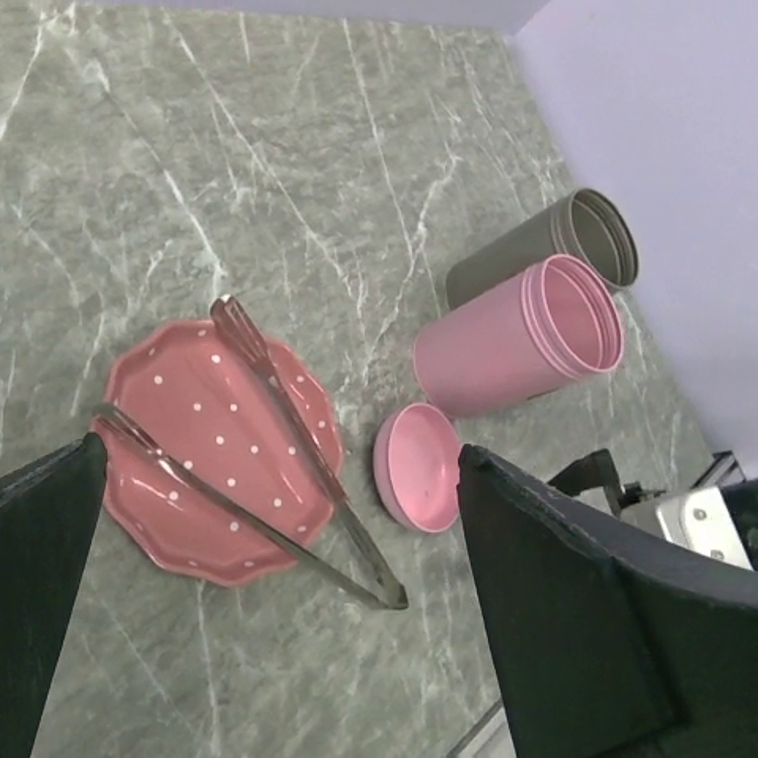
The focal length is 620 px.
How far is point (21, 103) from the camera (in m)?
0.469
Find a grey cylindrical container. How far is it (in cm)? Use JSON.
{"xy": [547, 232], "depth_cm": 56.2}
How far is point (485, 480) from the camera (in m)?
0.126
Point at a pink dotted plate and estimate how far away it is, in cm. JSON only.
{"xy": [182, 386], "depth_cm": 46.0}
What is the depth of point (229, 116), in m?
0.578
